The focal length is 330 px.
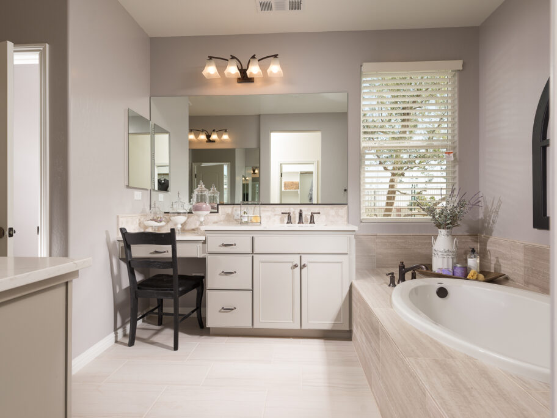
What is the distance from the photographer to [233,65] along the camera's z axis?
2.92 meters

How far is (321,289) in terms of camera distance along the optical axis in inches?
99.2

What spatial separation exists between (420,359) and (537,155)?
1.69 m

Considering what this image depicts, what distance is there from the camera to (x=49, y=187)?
2010 millimetres

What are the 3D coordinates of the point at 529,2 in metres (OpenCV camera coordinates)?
(1.67, -1.38, 2.21)

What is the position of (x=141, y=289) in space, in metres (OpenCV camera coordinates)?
(-0.99, 0.58, 2.39)

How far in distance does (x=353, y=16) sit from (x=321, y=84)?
0.57m

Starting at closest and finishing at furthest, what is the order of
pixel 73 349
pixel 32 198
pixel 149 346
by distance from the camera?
pixel 73 349 → pixel 149 346 → pixel 32 198

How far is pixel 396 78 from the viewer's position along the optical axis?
294cm

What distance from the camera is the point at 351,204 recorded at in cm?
297

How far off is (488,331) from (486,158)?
1523 mm

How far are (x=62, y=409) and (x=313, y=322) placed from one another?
5.92 feet

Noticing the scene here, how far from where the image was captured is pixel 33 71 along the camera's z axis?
9.17ft

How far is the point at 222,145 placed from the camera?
3.10 metres

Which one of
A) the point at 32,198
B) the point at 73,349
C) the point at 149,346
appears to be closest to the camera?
the point at 73,349

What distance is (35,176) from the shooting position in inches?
113

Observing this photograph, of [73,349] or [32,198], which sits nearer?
[73,349]

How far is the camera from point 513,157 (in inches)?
93.5

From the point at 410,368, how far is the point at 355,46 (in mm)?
2708

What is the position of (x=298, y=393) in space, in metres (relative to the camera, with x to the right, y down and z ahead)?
(0.11, 1.01, 1.81)

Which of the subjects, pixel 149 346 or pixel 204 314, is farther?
pixel 204 314

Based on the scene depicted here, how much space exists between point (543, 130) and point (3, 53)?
3134 millimetres

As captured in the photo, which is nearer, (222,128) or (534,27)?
(534,27)
